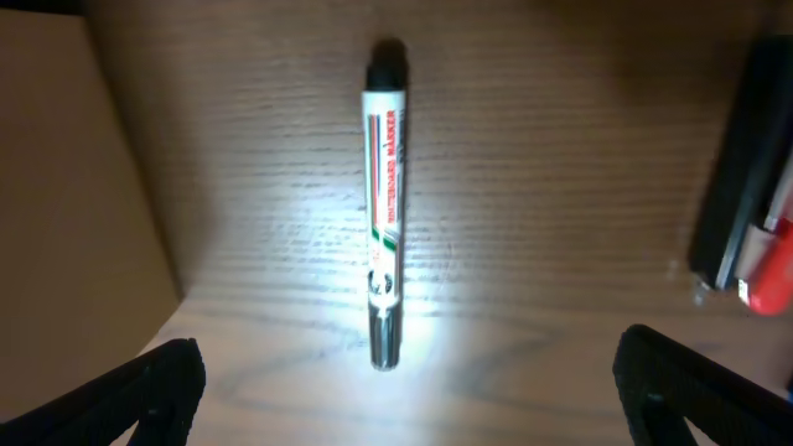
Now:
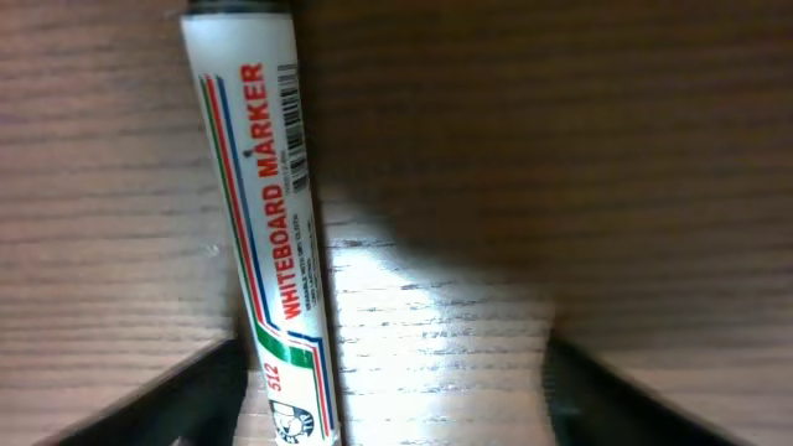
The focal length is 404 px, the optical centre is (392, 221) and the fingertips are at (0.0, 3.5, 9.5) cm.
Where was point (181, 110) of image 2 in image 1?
[344, 125]
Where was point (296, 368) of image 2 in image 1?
[387, 249]
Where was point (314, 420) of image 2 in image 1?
[392, 283]
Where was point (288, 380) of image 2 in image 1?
[383, 256]
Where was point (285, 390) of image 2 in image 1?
[381, 262]
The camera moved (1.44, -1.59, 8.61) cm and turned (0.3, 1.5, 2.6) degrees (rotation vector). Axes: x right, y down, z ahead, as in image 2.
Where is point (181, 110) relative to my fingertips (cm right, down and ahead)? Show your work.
Match in image 1: (344, 125)
Lens distortion: small
Without the rotation = (344, 125) rotated by (-0.3, -1.5, -2.6) degrees = (329, 129)
Parallax in x = 329 − 181 = 148 px
Pixels from centre = 329 − 392 = -63 px
Depth = (focal length × move right − pixels from centre × move ahead) / parallax = (404 × 1.44 − (-63) × 8.61) / 148 = (581.76 − (-542.43)) / 148 = 1124.19 / 148 = 7.6 cm
Right of the camera = (x − centre x) × depth / focal length = (181 − 392) × 7.6 / 404 = -4.0 cm
Down from the camera = (y − centre y) × depth / focal length = (110 − 221) × 7.6 / 404 = -2.1 cm
Offset = (right, down, depth) − fingertips = (-4.0, -2.1, 7.6) − (0.0, 3.5, 9.5) = (-4.0, -5.6, -1.9) cm
Between the fingers? no
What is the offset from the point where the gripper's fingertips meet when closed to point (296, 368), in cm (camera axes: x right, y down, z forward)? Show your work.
Match in image 1: (387, 249)
Lens distortion: small
Without the rotation = (387, 249) rotated by (-0.3, -1.5, -2.6) degrees = (378, 252)
Parallax in y = 252 − 368 = -116 px
Pixels from centre = 252 − 221 = 31 px
Depth = (focal length × move down − pixels from centre × move ahead) / parallax = (404 × (-1.59) − 31 × 8.61) / (-116) = (-642.36 − 266.91) / (-116) = -909.27 / (-116) = 7.8 cm
Right of the camera = (x − centre x) × depth / focal length = (296 − 392) × 7.8 / 404 = -1.9 cm
Down from the camera = (y − centre y) × depth / focal length = (368 − 221) × 7.8 / 404 = 2.8 cm
Offset = (right, down, depth) − fingertips = (-1.9, 2.8, 7.8) − (0.0, 3.5, 9.5) = (-1.9, -0.7, -1.7) cm
Between the fingers? maybe
